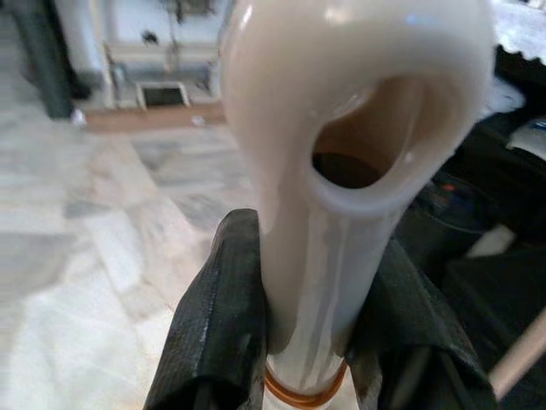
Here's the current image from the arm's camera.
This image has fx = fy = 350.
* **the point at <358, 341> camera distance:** 66 millimetres
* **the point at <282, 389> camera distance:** 86 millimetres
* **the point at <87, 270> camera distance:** 994 millimetres
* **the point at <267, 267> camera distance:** 62 millimetres
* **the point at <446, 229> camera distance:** 949 millimetres
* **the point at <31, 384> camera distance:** 769 millimetres
